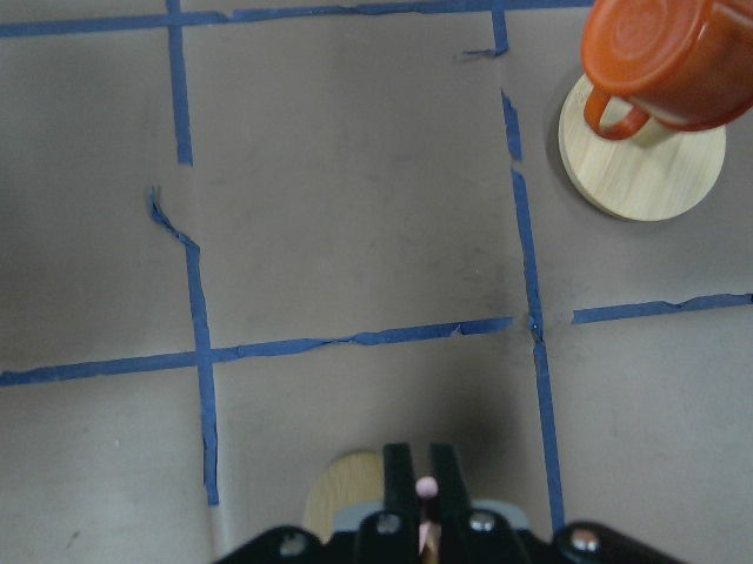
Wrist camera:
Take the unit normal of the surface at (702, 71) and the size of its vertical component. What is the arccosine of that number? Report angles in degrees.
51

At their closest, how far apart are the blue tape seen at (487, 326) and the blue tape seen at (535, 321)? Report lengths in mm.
12

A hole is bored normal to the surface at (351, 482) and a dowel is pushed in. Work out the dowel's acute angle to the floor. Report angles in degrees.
1

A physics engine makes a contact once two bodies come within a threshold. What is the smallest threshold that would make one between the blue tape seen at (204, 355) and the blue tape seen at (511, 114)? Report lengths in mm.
233

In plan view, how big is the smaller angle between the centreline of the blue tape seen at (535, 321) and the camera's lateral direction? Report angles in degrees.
84

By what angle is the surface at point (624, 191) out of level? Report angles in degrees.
1

